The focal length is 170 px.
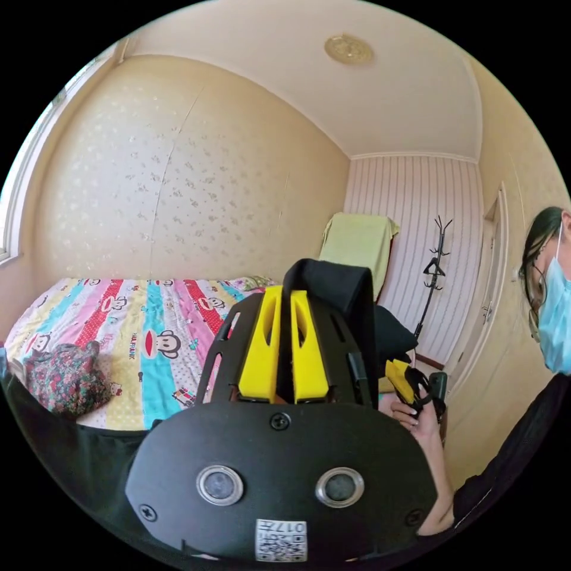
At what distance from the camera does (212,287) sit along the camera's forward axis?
1.46 metres

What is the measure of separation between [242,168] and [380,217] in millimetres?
1863

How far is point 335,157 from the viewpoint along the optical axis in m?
2.27

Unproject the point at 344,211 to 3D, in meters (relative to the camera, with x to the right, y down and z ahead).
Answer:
(1.004, -1.436, 2.711)

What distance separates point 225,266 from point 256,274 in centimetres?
38.7

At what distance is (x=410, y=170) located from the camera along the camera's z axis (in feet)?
6.21

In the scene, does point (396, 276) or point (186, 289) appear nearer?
point (186, 289)

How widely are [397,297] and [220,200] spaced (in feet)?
8.44

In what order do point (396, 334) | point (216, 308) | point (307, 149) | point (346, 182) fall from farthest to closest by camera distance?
point (346, 182) → point (307, 149) → point (216, 308) → point (396, 334)

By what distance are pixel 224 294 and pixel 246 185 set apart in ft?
3.91

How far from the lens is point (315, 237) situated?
2.44m

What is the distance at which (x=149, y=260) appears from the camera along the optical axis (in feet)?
3.91

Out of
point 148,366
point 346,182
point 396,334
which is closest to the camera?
point 148,366

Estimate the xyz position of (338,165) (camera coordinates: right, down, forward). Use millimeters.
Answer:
(875, -2191, 2366)

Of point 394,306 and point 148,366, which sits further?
point 394,306

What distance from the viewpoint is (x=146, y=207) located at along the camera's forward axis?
3.379 feet

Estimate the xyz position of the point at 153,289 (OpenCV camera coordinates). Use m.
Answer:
(-1.046, -0.019, 1.070)

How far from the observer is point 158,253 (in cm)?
123.2

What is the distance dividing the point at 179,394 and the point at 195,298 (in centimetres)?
88.2

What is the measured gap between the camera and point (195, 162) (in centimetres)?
116.2

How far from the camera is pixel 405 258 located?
2.07m

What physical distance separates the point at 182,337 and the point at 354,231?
7.718 feet

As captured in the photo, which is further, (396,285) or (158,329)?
(396,285)
